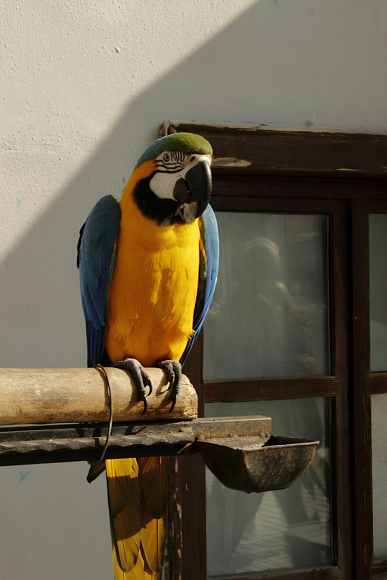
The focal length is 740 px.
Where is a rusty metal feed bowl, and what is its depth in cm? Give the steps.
Location: (258, 461)
Edges: (205, 461), (312, 459)
Size in pixels = √((312 − 205)² + (461 − 459)²) = 107 px
Real size ≈ 15.0 cm
Distance from the camera = focal length × real size ÷ size in pixels = 740 × 15.0 ÷ 107 = 103.7 cm
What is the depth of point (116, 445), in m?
1.028
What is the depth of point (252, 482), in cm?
100.2
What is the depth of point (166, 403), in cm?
114.7
